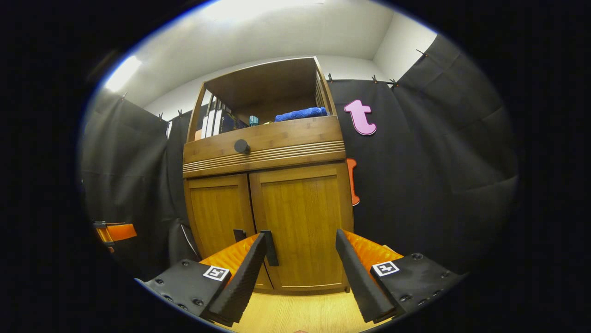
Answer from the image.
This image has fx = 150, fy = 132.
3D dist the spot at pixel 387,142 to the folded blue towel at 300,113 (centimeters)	71.4
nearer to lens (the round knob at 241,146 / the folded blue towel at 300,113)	round knob
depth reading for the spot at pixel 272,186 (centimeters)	40.8
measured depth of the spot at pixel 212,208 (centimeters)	41.3
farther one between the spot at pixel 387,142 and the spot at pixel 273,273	spot at pixel 387,142
